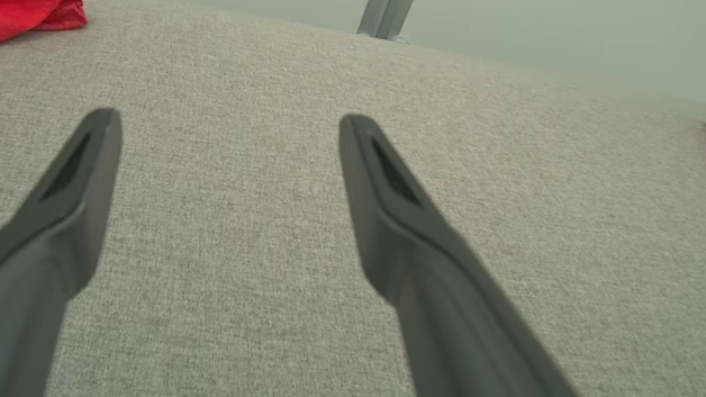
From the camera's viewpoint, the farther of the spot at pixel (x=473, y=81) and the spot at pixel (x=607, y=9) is the spot at pixel (x=607, y=9).
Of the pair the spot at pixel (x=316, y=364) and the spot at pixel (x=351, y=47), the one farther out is the spot at pixel (x=351, y=47).
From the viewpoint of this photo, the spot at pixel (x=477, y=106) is 0.416 metres away.
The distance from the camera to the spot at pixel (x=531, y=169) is 0.374 metres.
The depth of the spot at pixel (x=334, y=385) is 0.222 metres.
